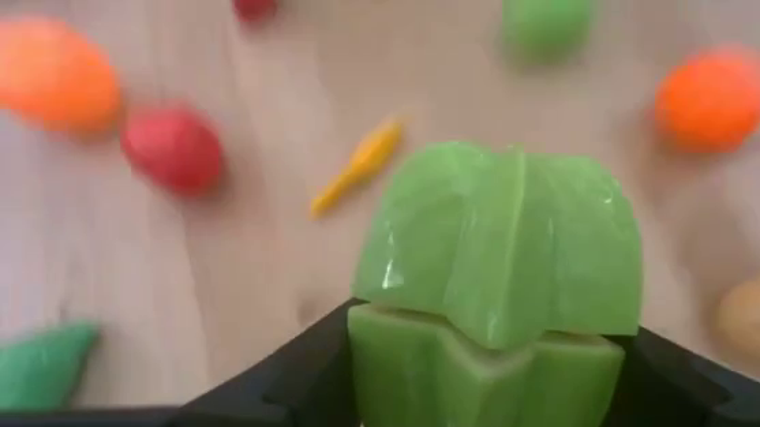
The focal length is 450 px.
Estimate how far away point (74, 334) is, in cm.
20.1
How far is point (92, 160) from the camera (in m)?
0.255
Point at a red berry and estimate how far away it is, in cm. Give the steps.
Location: (171, 145)
Edge pixels: (152, 180), (198, 114)
Size in the image = sqrt((198 - 152)**2 + (180 - 114)**2) = 80 px
True size ~ 3.9 cm
Depth = focal length * true size / size in the image = 450 * 3.9 / 80 = 21.9 cm
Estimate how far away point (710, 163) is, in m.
0.241
